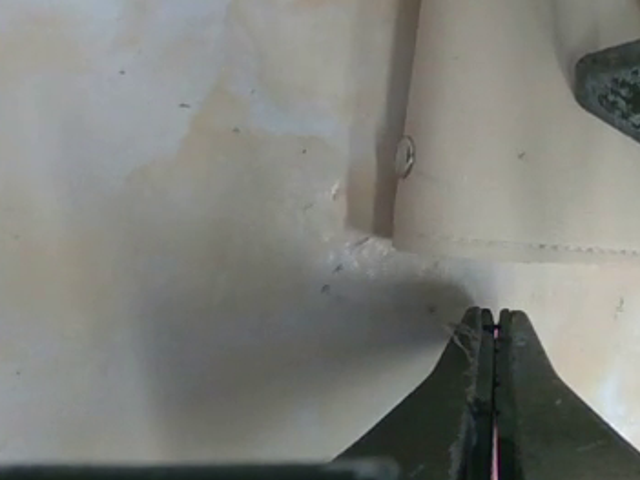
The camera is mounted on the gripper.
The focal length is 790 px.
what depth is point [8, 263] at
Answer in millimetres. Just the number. 122
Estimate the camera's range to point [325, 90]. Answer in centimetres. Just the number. 13.4
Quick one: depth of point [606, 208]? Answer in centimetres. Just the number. 14.1
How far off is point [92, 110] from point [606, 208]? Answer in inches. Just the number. 3.5
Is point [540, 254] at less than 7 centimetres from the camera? no
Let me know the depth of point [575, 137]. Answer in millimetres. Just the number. 137
